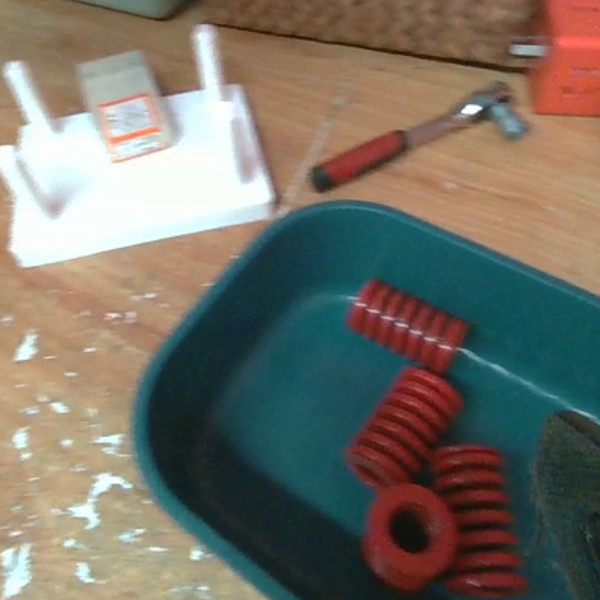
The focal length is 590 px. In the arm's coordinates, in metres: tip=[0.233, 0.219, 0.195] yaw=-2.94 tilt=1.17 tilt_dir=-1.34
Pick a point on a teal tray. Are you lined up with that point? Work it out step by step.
Teal tray: pixel (262, 386)
Spot straight below the gripper: (287, 580)
Error right in the picture ≈ -0.013 m
Error up in the picture ≈ 0.097 m
Picture right, in the arm's axes = (cos(yaw), sin(yaw)) = (cos(-2.94), sin(-2.94)) = (-0.980, -0.200)
Picture up, in the arm's axes = (-sin(yaw), cos(yaw)) = (0.200, -0.980)
Move = error right × picture right + error up × picture up = -0.013 × (-0.980, -0.200) + 0.097 × (0.200, -0.980) = (0.032, -0.092) m
Goal = tip + move = (0.233, 0.219) + (0.032, -0.092) = (0.265, 0.127) m
Length of the move = √(0.032² + (-0.092)²) = 0.097 m
Lined up (within 0.02 m)? 0.097 ≥ 0.02, so no
